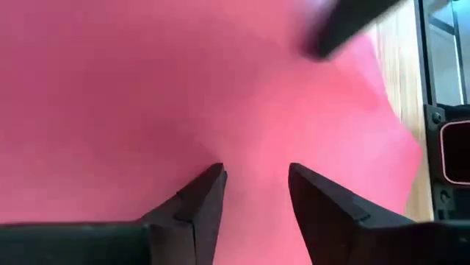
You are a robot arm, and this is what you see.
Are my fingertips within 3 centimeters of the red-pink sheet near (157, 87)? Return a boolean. False
